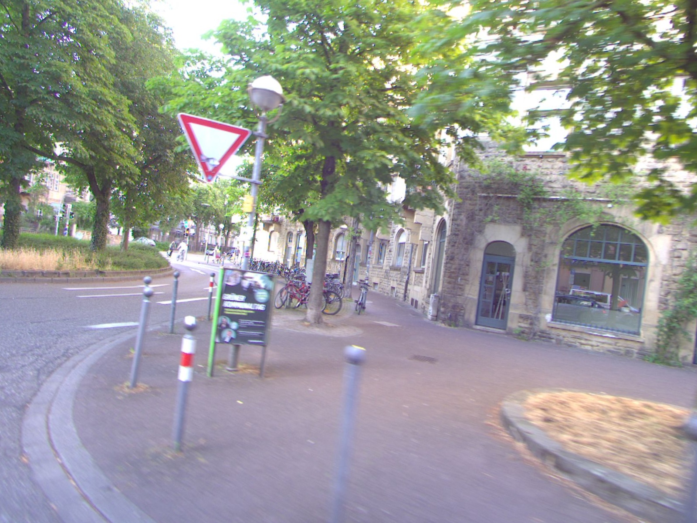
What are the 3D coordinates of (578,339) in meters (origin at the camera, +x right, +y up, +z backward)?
(6.43, -2.10, -11.62)

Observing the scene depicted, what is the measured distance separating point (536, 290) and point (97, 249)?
18.6m

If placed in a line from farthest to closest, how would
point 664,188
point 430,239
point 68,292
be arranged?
point 430,239 > point 68,292 > point 664,188

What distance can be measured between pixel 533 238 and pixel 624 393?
625 centimetres

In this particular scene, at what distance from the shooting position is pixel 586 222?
11.7 m

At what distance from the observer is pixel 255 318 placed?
5.36 meters

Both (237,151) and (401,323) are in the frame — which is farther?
(401,323)

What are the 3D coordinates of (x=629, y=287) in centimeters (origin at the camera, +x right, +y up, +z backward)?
(1040, -94, -1531)

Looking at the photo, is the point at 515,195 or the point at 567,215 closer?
the point at 567,215

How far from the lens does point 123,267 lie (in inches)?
683

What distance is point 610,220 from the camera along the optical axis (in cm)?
1142

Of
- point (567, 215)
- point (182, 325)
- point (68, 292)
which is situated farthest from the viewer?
point (567, 215)

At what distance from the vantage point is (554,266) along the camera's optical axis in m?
12.2

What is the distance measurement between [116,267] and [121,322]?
397 inches

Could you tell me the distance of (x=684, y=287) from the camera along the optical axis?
34.2 feet

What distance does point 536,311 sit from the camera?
1217cm

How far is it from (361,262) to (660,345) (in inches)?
808

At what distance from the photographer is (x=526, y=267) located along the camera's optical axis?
12437 millimetres

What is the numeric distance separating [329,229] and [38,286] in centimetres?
804

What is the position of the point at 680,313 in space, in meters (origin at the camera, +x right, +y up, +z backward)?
(8.45, -1.27, -10.45)

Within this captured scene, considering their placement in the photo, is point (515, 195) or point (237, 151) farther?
point (515, 195)

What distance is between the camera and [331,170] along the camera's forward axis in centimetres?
977

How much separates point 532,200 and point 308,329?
25.3ft
